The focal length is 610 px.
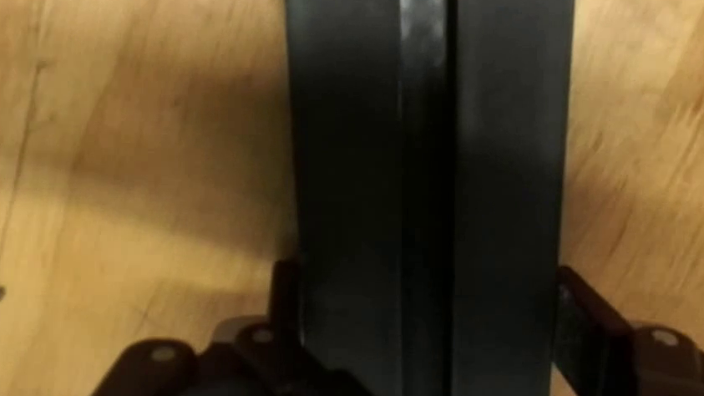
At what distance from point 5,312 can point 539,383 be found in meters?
0.144

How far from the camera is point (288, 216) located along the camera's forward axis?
0.535 feet

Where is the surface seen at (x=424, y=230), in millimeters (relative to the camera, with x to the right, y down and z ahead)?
(18, 8, 157)

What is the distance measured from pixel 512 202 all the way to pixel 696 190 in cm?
6.0

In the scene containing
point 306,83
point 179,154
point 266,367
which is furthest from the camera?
point 179,154

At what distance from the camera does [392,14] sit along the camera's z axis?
0.133 m

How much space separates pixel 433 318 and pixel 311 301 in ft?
0.113

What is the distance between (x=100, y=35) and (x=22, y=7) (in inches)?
0.76

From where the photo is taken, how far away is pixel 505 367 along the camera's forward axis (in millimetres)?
158

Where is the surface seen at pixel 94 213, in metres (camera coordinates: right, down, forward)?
(-0.068, 0.004, 0.158)

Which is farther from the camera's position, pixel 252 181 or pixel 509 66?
pixel 252 181

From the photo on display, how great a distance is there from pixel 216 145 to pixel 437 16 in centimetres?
6.3

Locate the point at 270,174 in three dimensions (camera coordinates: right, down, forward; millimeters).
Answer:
(-21, -6, 160)

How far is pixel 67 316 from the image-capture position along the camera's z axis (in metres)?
0.164

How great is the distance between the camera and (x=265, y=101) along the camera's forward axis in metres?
0.155

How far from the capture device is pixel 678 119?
6.53 inches

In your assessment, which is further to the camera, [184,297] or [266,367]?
[184,297]

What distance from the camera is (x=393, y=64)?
136mm

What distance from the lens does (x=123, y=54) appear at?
149mm

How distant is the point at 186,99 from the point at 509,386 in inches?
4.34

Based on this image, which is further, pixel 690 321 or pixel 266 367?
pixel 690 321

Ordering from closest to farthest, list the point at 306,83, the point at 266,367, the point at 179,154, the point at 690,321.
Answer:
the point at 266,367
the point at 306,83
the point at 179,154
the point at 690,321

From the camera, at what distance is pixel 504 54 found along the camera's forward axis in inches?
5.42
